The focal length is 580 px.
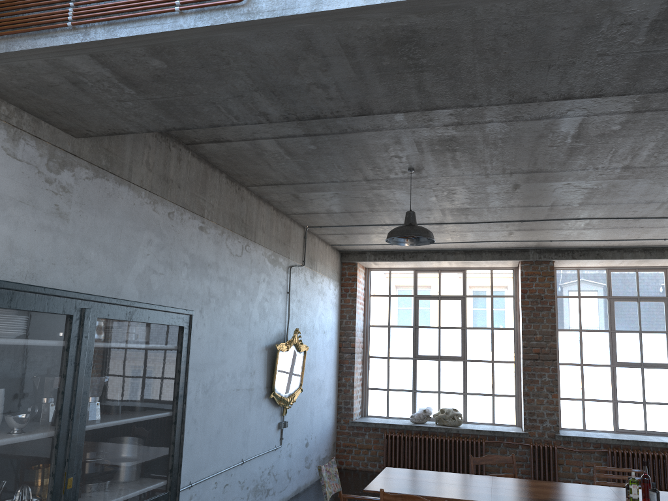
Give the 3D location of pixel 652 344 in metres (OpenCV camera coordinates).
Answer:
(5.51, 1.63, 10.01)

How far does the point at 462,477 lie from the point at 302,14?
4567 mm

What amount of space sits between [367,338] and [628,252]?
4.85 metres

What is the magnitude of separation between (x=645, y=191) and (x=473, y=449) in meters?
5.33

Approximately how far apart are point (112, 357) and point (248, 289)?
332 centimetres

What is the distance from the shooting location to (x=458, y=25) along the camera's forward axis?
8.18 feet

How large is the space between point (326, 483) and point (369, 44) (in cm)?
404

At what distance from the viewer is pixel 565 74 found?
9.46ft

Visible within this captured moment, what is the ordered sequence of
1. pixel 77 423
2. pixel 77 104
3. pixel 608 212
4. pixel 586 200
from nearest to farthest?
pixel 77 423
pixel 77 104
pixel 586 200
pixel 608 212

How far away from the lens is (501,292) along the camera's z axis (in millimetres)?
10833

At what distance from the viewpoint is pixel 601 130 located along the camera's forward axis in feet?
15.6

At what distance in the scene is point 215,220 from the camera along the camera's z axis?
6013mm

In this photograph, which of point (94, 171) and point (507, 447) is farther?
point (507, 447)

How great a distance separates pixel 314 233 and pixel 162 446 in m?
5.60

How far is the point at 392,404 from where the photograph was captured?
11.0 m

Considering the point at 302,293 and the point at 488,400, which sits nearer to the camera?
the point at 302,293

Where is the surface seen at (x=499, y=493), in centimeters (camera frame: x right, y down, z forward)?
(140, 205, 489)

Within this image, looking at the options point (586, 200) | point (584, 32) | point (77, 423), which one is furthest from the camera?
point (586, 200)

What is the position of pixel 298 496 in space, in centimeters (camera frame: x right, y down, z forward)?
(-50, 348, 820)

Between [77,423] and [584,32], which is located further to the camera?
[77,423]

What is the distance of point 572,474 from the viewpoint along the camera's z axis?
9289 mm

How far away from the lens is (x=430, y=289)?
1119cm

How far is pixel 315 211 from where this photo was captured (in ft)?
25.7
